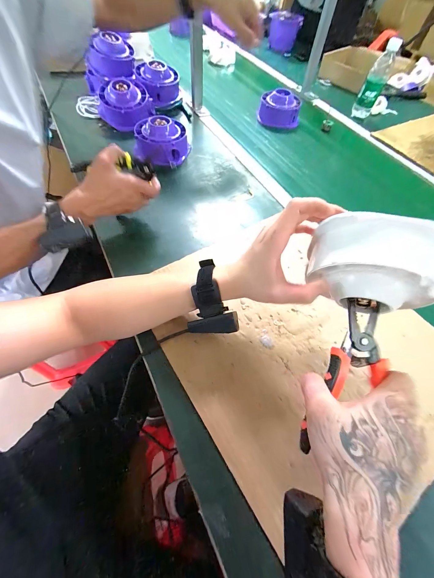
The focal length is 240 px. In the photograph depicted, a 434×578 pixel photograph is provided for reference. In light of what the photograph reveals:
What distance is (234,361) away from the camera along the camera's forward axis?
0.35 metres

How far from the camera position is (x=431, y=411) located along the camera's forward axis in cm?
33.0

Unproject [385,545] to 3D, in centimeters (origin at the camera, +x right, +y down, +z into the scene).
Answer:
(11.8, 18.0, 16.7)

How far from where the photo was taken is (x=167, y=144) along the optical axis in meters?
0.57

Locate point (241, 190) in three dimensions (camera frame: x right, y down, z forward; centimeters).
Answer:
(5.9, -24.0, 57.5)

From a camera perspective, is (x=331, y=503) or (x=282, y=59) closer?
(x=331, y=503)

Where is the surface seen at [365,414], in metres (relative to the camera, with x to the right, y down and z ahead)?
(0.127, 0.108, 0.203)

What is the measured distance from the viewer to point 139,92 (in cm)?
63.2

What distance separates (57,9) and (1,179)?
364 mm

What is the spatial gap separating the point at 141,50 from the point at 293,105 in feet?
2.32

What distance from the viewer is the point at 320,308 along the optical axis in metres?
0.41

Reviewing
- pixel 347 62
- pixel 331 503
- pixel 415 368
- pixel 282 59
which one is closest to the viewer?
pixel 331 503

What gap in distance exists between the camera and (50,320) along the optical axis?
11.51 inches

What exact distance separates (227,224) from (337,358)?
0.37 metres

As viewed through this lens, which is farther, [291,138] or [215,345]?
[291,138]

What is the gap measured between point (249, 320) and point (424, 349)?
281mm

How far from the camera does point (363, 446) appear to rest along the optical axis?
19.0cm

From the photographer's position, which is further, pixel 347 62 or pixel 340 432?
pixel 347 62

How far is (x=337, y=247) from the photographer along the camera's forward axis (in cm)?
24.5

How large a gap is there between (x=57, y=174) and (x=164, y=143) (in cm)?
50.3

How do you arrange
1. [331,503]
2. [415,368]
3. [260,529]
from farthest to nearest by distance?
[415,368], [260,529], [331,503]

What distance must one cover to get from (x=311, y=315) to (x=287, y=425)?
17.3 cm

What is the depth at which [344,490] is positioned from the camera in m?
0.18
